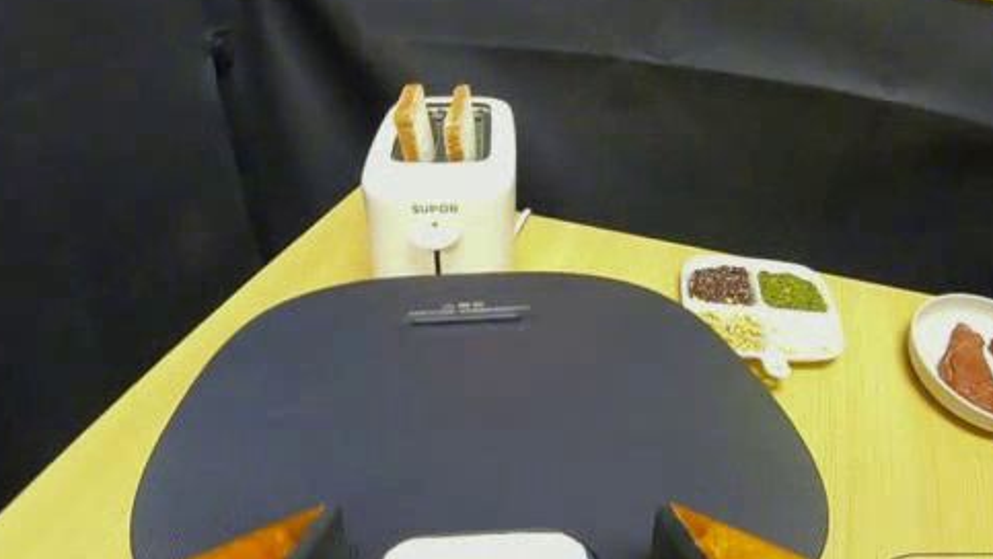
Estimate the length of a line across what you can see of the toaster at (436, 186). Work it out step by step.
Actual span: about 10.8 cm
Opposite edges: (362, 190), (514, 183)
Span in the image = sqrt((514 - 362)^2 + (190 - 183)^2) = 152 px
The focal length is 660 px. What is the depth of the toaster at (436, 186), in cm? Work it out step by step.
Distance = focal length * actual span / span in the image = 660 * 10.8 / 152 = 46.9 cm
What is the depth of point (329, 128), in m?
0.837
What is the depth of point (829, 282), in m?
0.615
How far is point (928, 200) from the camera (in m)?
0.688
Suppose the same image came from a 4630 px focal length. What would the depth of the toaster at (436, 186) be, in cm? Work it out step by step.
Distance = focal length * actual span / span in the image = 4630 * 10.8 / 152 = 329.0 cm
